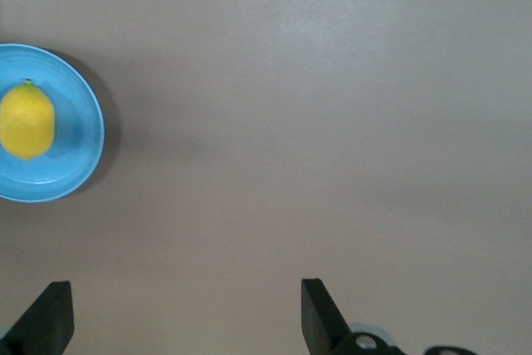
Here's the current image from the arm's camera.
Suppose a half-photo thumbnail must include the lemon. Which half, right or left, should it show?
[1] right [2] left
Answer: 2
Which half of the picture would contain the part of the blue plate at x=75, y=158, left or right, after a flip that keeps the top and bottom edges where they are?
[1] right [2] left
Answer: 1
